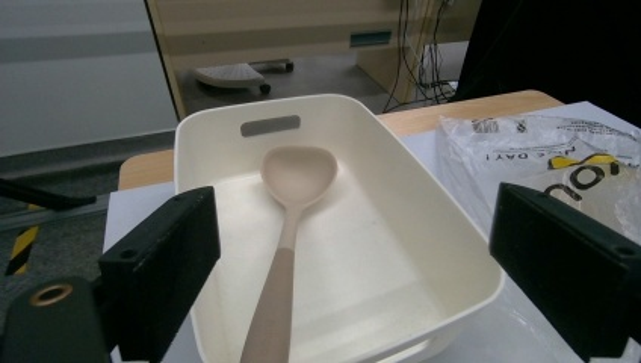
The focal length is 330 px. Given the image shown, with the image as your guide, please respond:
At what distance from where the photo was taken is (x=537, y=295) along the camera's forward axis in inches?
3.25

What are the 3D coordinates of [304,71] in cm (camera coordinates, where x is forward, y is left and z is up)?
(212.9, 10.6, 71.4)

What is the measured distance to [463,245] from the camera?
253 mm

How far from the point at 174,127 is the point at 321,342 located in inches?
55.14

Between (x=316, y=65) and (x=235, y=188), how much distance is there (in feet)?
6.504

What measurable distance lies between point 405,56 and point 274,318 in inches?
68.59

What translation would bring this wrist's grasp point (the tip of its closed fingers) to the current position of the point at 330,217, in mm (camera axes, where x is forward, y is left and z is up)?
(251, -1, -32)

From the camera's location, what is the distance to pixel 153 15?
116.8 cm

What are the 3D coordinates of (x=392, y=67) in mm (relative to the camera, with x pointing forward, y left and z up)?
(1824, -397, 637)

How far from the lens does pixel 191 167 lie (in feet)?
1.084

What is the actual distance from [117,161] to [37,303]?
1.523 metres

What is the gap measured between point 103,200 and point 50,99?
420mm

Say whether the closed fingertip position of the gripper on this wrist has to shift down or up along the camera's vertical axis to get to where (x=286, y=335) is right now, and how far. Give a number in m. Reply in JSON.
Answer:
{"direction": "down", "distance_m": 0.072}

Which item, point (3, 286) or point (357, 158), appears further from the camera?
point (3, 286)

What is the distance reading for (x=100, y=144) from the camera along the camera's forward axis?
1.388 metres

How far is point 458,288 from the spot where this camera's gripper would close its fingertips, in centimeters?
19.4

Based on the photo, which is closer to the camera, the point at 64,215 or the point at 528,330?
the point at 528,330

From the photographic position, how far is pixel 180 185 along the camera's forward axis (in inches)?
10.52

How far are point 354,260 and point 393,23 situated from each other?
4.954 feet

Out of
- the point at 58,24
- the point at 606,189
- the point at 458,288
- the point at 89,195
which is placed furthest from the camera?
the point at 89,195

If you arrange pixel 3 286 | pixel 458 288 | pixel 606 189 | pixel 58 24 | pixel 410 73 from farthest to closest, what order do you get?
pixel 410 73, pixel 58 24, pixel 3 286, pixel 606 189, pixel 458 288

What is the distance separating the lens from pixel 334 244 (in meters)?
0.337

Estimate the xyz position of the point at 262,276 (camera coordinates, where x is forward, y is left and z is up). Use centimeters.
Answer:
(31.1, 5.6, -8.9)

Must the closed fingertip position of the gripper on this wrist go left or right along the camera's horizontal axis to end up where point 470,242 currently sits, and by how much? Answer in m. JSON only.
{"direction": "right", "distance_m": 0.103}

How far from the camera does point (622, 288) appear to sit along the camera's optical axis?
6.1 centimetres

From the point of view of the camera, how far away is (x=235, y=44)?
1.341m
